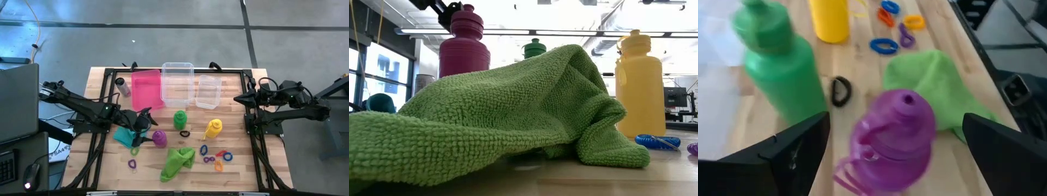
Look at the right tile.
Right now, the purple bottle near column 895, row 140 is 1.4 centimetres from the gripper tips.
